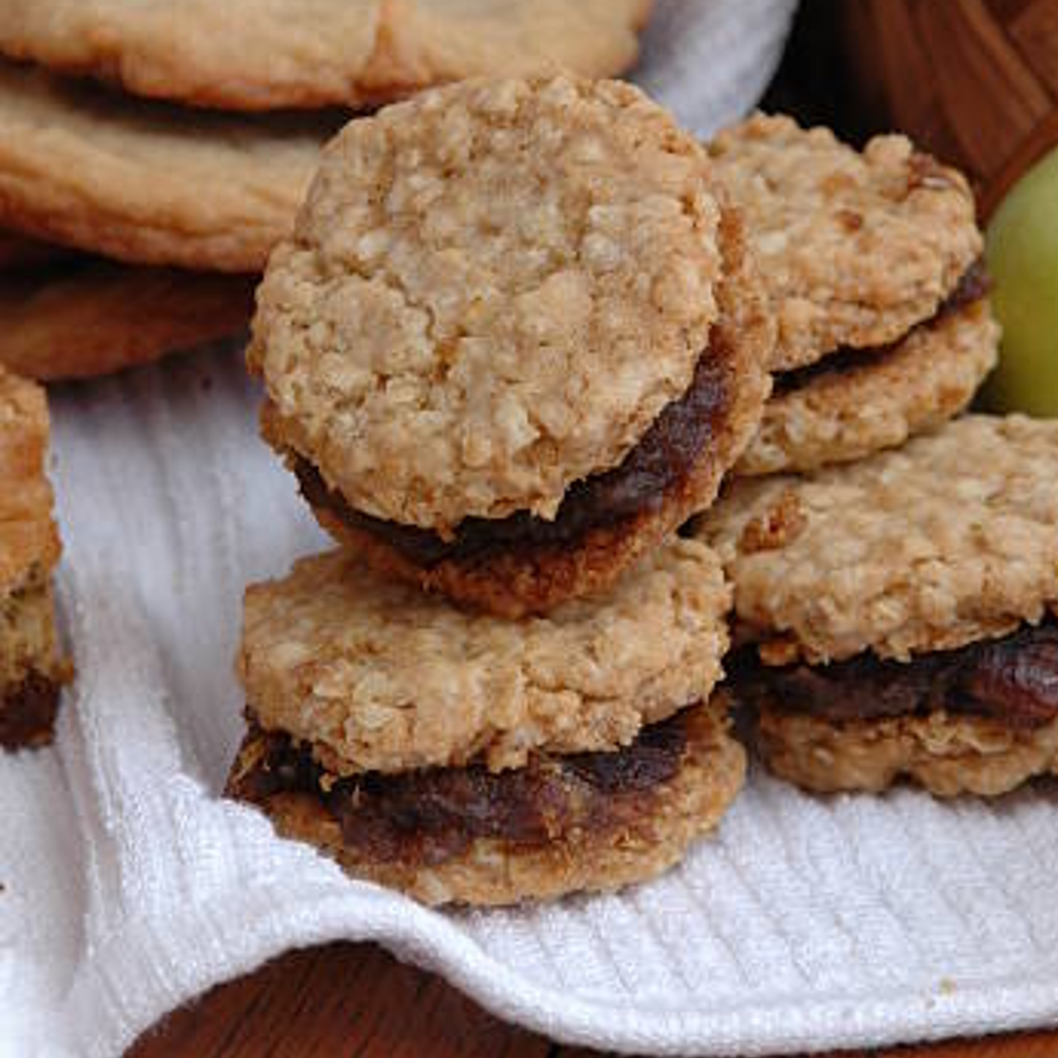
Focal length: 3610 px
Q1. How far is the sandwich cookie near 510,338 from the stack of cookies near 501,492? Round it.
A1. The sandwich cookie near 510,338 and the stack of cookies near 501,492 sit about 2 cm from each other.

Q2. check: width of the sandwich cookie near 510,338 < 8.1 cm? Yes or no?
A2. yes

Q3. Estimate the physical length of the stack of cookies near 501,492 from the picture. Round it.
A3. At its longest, the stack of cookies near 501,492 measures roughly 10 cm.

